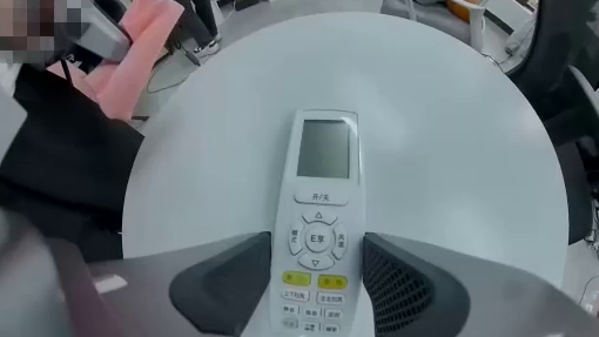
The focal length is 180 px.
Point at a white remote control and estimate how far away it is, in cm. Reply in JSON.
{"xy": [317, 216], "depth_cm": 10.7}
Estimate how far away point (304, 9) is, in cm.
136.9
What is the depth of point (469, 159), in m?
0.11
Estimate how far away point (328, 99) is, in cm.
14.3
